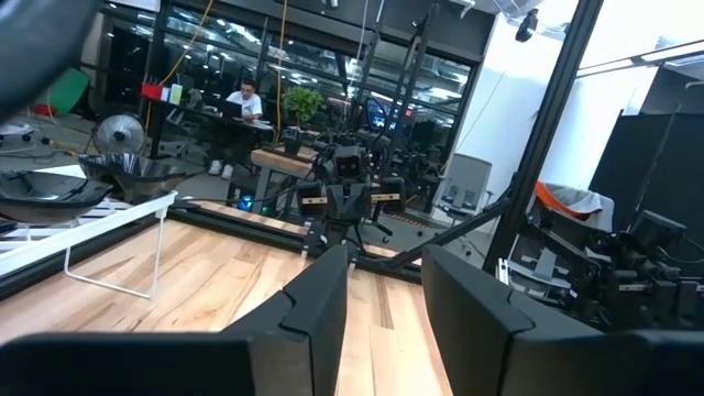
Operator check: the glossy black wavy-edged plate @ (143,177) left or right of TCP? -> Left
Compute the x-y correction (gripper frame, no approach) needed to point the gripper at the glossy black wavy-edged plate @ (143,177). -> Left 0.255 meters and down 0.058 meters
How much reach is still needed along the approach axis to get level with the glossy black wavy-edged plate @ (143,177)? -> Around 0.297 meters
